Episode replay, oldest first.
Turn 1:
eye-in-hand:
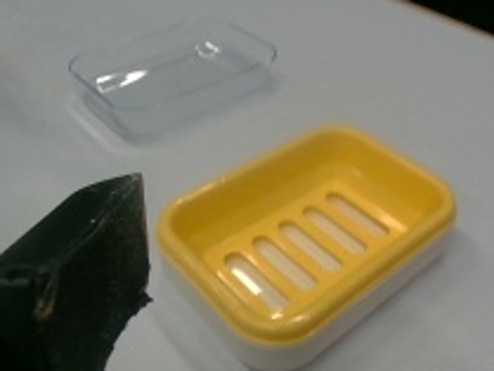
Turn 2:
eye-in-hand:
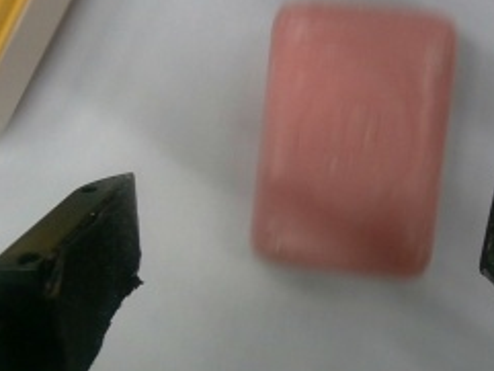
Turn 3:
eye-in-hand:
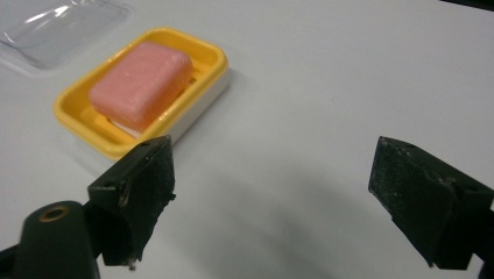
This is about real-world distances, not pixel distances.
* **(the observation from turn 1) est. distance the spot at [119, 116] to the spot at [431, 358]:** 0.255 meters
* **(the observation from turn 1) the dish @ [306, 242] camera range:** 0.258 meters
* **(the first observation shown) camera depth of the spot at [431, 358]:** 0.218 meters
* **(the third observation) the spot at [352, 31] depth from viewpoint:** 0.296 meters
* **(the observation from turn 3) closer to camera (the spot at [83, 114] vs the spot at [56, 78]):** the spot at [83, 114]
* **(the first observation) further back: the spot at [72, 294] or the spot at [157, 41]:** the spot at [157, 41]
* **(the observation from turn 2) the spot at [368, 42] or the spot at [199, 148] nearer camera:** the spot at [368, 42]
